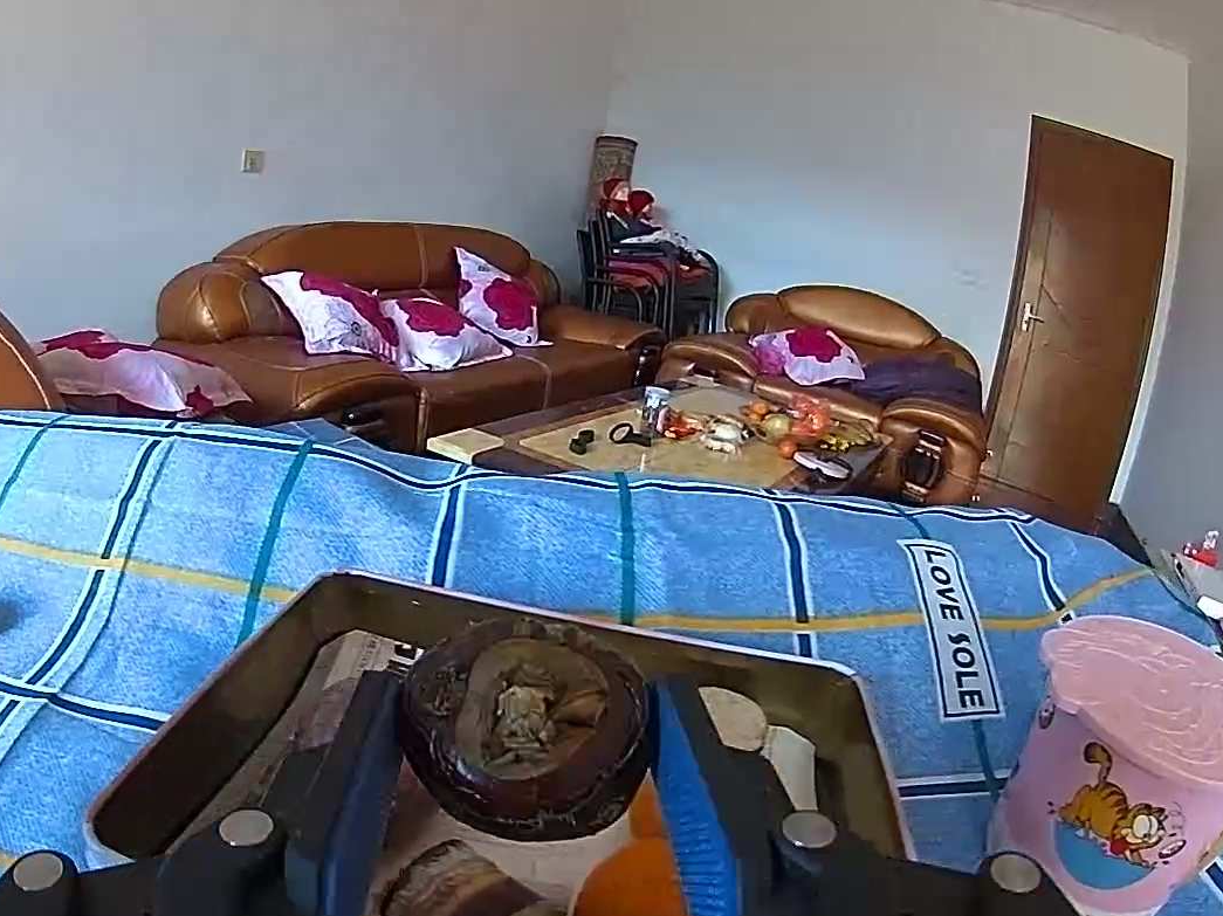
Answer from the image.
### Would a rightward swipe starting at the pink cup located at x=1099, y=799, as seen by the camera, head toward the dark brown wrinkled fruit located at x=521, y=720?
no

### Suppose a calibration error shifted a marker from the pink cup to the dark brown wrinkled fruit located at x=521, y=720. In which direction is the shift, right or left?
left

